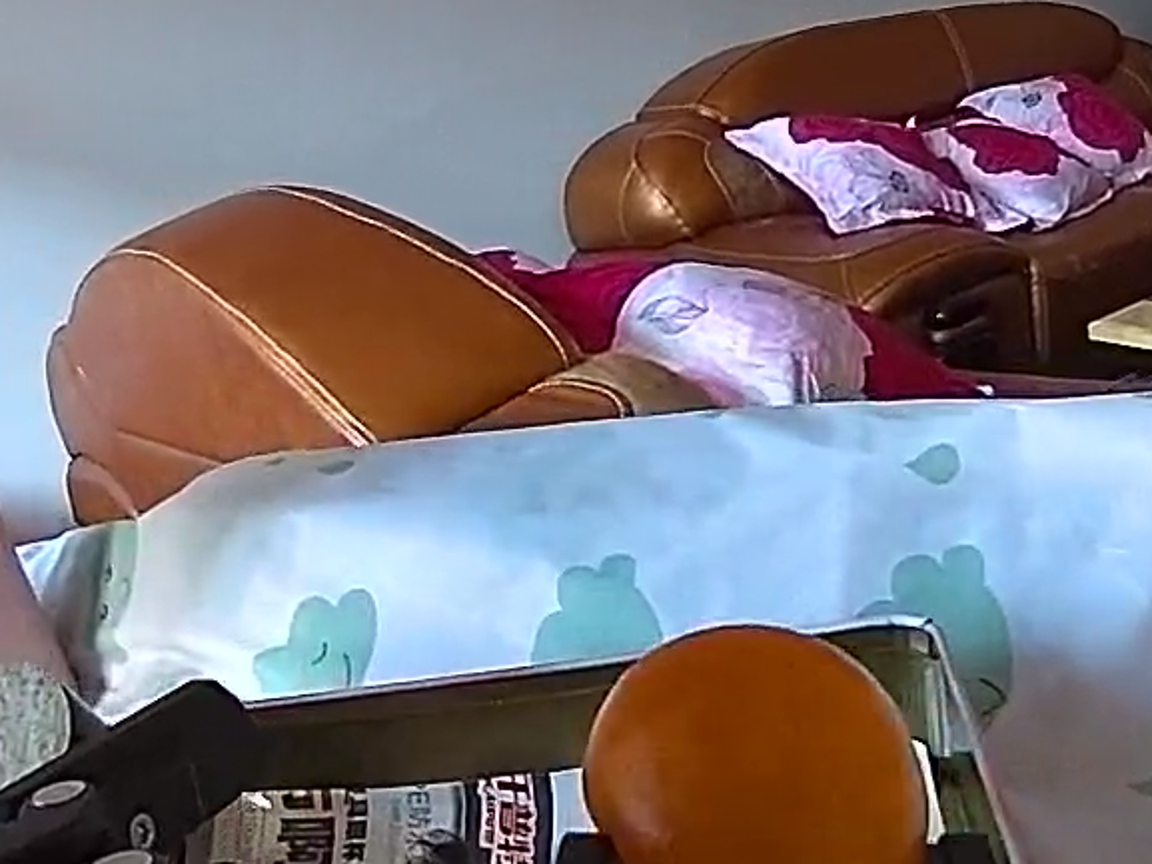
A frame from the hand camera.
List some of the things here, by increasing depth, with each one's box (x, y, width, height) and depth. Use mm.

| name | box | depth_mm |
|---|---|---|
| brown leather sofa | [46, 188, 661, 335] | 1187 |
| pink floral pillow | [609, 263, 261, 144] | 1381 |
| pink floral pillow | [727, 116, 251, 117] | 2378 |
| pink floral pillow | [926, 114, 190, 117] | 2579 |

